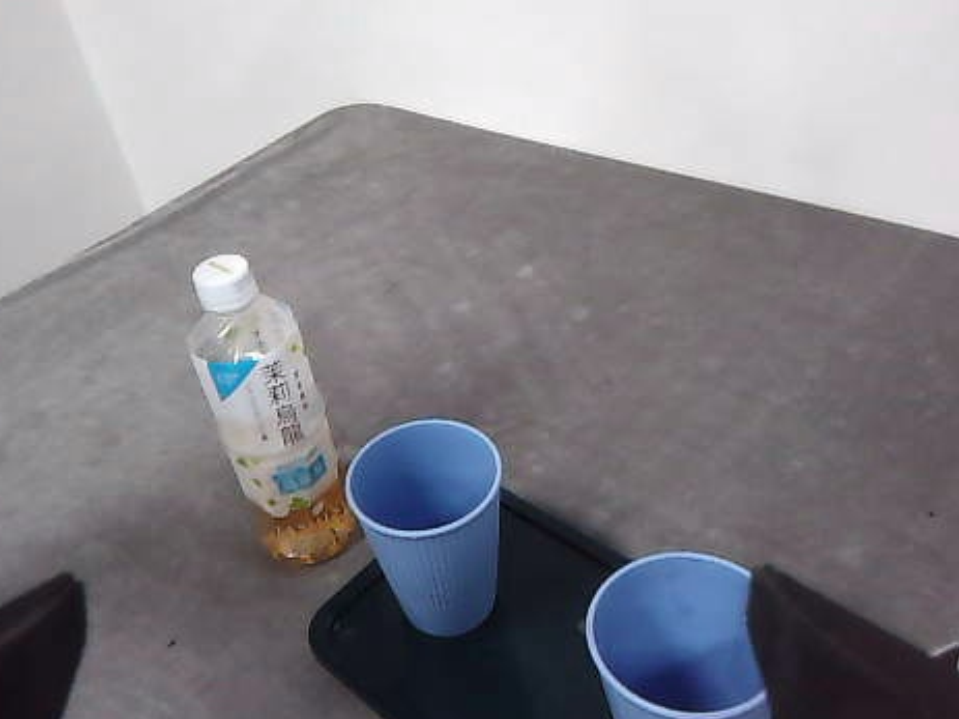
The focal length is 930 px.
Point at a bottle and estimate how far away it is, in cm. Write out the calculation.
Location: (245, 347)
Opposite edges: (219, 425), (317, 392)
Size in the image = √((317 − 219)² + (425 − 392)²) = 103 px
True size ≈ 5.8 cm
Depth = focal length × true size ÷ size in the image = 930 × 5.8 ÷ 103 = 52.4 cm
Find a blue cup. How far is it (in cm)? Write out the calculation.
Location: (425, 481)
Opposite edges: (423, 421), (423, 630)
Size in the image = 630 − 421 = 209 px
True size ≈ 12.0 cm
Depth = focal length × true size ÷ size in the image = 930 × 12.0 ÷ 209 = 53.4 cm
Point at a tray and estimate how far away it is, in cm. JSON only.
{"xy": [504, 705], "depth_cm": 49.7}
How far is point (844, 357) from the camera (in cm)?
65.5
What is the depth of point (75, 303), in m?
0.877
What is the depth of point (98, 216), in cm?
149.8
